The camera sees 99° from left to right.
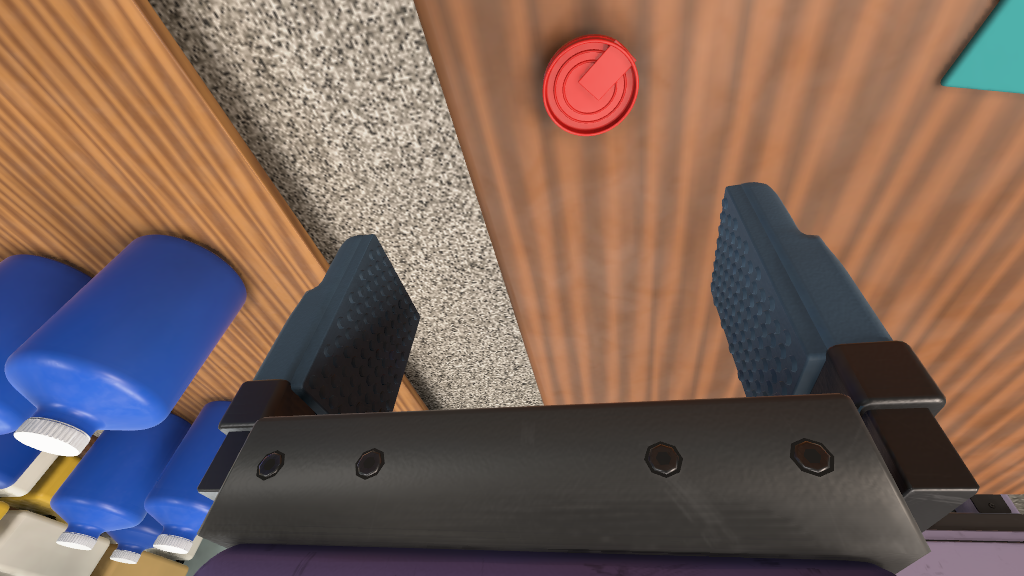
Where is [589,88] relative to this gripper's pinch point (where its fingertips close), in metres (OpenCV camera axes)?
(0.027, -0.088, 0.080)

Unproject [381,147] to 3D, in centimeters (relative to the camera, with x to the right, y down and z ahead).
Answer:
(-34.2, -36.8, 114.4)

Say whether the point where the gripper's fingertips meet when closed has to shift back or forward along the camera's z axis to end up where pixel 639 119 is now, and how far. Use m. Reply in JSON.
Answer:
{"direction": "forward", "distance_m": 0.103}

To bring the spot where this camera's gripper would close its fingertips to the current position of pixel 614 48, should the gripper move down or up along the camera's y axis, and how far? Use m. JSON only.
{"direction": "up", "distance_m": 0.100}

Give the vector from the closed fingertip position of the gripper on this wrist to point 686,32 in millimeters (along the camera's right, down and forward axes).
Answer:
(71, -111, 72)

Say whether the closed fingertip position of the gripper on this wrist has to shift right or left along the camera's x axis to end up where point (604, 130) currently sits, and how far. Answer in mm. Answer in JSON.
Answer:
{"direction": "right", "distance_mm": 37}

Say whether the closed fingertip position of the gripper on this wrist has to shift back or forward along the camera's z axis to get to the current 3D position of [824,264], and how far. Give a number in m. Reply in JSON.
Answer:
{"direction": "back", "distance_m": 0.047}

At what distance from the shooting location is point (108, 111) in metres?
0.946

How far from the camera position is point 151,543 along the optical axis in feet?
6.878

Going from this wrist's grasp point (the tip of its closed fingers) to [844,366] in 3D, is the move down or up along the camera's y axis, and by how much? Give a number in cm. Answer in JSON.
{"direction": "down", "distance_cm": 2.0}

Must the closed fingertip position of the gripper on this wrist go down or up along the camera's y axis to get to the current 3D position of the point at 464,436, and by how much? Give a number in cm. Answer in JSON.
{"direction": "down", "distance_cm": 3.1}

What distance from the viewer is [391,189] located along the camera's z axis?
4.055 ft

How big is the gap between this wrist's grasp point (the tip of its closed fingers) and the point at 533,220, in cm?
16.0

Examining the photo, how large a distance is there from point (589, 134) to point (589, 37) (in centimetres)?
4.4

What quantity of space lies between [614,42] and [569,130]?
0.145 ft

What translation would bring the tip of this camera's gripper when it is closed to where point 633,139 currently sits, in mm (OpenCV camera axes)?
(57, -74, 111)

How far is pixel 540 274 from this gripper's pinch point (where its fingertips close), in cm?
19.1

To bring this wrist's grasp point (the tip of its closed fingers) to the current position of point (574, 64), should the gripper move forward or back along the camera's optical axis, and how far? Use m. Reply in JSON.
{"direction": "forward", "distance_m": 0.075}

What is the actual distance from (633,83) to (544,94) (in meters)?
0.043

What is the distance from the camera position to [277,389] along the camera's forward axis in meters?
0.090
